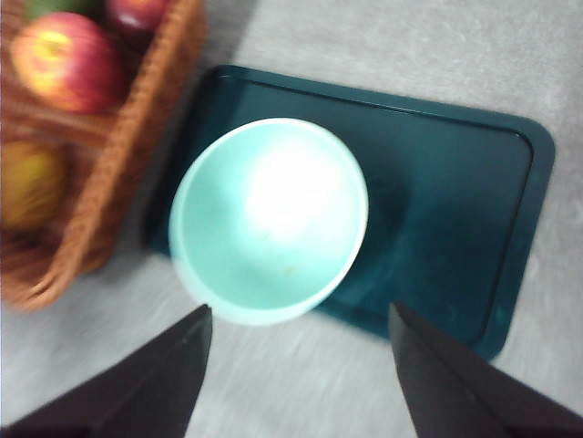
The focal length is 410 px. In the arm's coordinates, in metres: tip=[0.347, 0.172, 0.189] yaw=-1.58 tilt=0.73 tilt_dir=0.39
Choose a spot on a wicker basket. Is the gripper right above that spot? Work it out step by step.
Wicker basket: at (119, 182)
Going straight down, the gripper lands at: (376, 331)
Offset right in the image ≈ -0.177 m
Offset up in the image ≈ 0.104 m
Image right, in the arm's axes = (cos(yaw), sin(yaw)) = (cos(-1.58), sin(-1.58)) = (-0.009, -1.000)
Image up, in the arm's axes = (-sin(yaw), cos(yaw)) = (1.000, -0.009)
Move = offset right × image right + offset up × image up = -0.177 × (-0.009, -1.000) + 0.104 × (1.000, -0.009) = (0.106, 0.176) m
Goal = tip + move = (0.347, 0.172) + (0.106, 0.176) = (0.453, 0.348) m
Length of the move = √(0.106² + 0.176²) = 0.205 m
Lined up (within 0.02 m)? 0.205 ≥ 0.02, so no
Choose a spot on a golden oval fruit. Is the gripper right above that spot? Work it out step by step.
Golden oval fruit: at (32, 182)
Going straight down, the gripper lands at: (376, 331)
Offset right in the image ≈ -0.242 m
Offset up in the image ≈ 0.106 m
Image right, in the arm's axes = (cos(yaw), sin(yaw)) = (cos(-1.58), sin(-1.58)) = (-0.009, -1.000)
Image up, in the arm's axes = (-sin(yaw), cos(yaw)) = (1.000, -0.009)
Move = offset right × image right + offset up × image up = -0.242 × (-0.009, -1.000) + 0.106 × (1.000, -0.009) = (0.108, 0.241) m
Goal = tip + move = (0.347, 0.172) + (0.108, 0.241) = (0.455, 0.413) m
Length of the move = √(0.108² + 0.241²) = 0.264 m
Lined up (within 0.02 m)? 0.264 ≥ 0.02, so no
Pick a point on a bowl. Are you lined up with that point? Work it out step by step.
Bowl: at (269, 220)
Going straight down, the gripper lands at: (376, 331)
Offset right in the image ≈ -0.075 m
Offset up in the image ≈ 0.079 m
Image right, in the arm's axes = (cos(yaw), sin(yaw)) = (cos(-1.58), sin(-1.58)) = (-0.009, -1.000)
Image up, in the arm's axes = (-sin(yaw), cos(yaw)) = (1.000, -0.009)
Move = offset right × image right + offset up × image up = -0.075 × (-0.009, -1.000) + 0.079 × (1.000, -0.009) = (0.080, 0.074) m
Goal = tip + move = (0.347, 0.172) + (0.080, 0.074) = (0.427, 0.246) m
Length of the move = √(0.080² + 0.074²) = 0.109 m
Lined up (within 0.02 m)? 0.109 ≥ 0.02, so no
